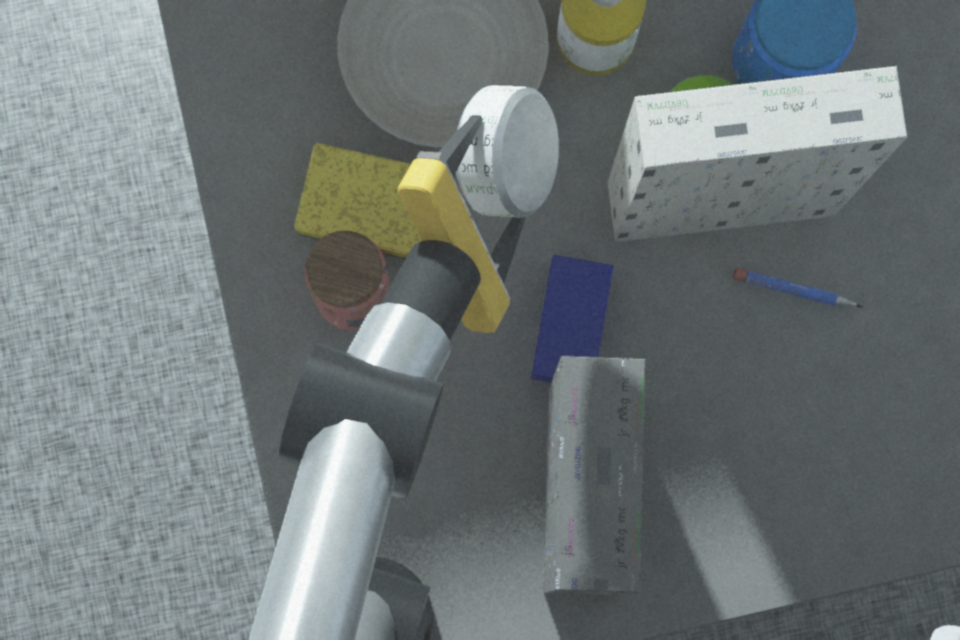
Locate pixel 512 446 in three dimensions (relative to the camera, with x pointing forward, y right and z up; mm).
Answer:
(1689, 26, -103)

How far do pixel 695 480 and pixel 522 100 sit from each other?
46.5 centimetres

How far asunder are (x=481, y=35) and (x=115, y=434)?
0.871 metres

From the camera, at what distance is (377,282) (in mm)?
1575

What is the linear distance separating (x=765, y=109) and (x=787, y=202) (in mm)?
206

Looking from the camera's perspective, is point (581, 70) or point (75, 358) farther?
point (75, 358)

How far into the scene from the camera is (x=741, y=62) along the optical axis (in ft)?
5.532

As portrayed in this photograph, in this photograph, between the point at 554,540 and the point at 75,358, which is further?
the point at 75,358

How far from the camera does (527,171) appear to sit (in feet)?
4.443

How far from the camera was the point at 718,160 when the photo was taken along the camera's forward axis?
1.431 m

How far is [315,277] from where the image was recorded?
157.5 cm

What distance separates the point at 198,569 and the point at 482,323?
1117 millimetres

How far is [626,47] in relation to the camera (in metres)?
1.674

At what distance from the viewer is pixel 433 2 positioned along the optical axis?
173.6 cm

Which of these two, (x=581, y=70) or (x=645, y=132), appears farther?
(x=581, y=70)

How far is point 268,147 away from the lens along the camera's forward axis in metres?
1.723

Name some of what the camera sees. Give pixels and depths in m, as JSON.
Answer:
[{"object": "can", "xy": [509, 152], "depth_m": 1.331}, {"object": "bowl", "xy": [436, 59], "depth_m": 1.730}]

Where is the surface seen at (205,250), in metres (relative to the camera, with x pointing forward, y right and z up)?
(2.429, -0.321, 0.081)
